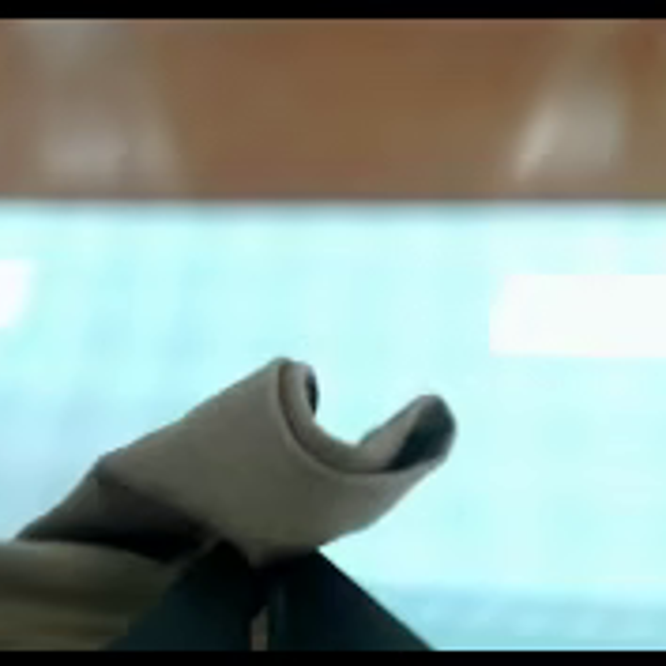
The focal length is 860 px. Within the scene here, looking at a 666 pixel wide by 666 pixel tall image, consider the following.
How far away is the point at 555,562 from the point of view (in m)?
0.628

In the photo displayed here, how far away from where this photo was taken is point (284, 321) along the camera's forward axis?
2.502 feet

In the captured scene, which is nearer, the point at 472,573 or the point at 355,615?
the point at 355,615

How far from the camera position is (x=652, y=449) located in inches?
26.75

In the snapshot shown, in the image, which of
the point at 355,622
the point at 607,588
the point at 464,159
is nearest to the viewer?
the point at 355,622

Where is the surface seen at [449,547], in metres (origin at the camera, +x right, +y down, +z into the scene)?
(0.086, 0.158, 0.638)

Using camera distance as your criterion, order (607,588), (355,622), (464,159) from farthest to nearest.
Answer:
(464,159) → (607,588) → (355,622)

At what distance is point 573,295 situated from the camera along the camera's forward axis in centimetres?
77.1

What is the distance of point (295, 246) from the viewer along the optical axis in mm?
815

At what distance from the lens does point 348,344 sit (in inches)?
29.41

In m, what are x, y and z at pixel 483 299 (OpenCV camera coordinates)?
(0.131, -0.029, 0.772)

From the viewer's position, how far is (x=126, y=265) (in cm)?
80.8

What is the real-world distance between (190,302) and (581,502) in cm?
37.0

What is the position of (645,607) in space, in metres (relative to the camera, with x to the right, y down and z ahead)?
(0.215, 0.190, 0.610)

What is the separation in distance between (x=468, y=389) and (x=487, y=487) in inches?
3.47

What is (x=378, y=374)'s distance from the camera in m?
0.728

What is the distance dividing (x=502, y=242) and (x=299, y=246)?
0.610ft

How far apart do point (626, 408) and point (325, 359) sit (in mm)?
242

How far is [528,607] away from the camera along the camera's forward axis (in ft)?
1.998

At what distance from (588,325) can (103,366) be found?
416 mm

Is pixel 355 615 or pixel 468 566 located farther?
pixel 468 566

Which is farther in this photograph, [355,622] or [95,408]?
[95,408]

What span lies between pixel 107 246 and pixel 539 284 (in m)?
0.402
